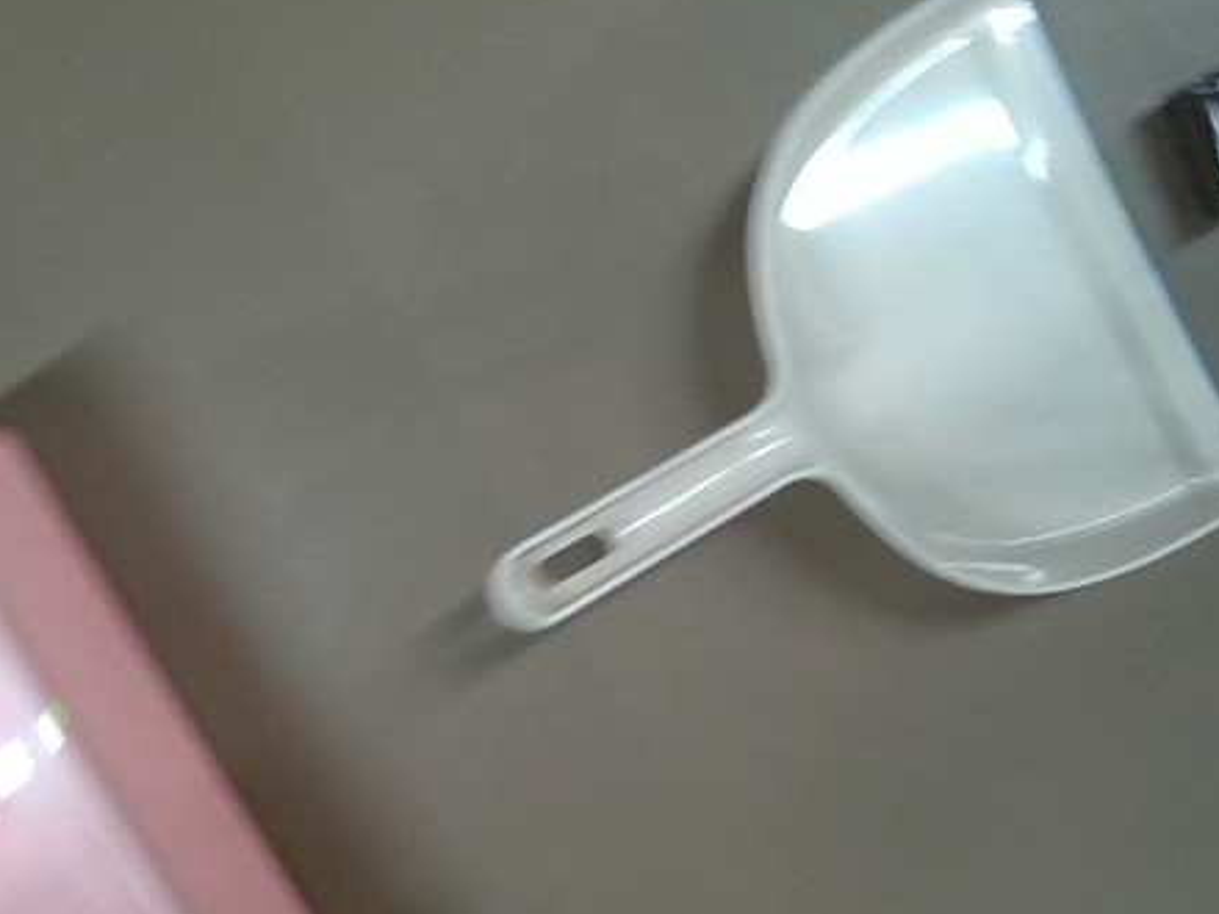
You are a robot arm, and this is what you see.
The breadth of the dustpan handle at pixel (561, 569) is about 34 millimeters.
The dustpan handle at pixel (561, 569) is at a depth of 461 millimeters.
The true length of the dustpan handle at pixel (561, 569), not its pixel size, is 145 millimeters.
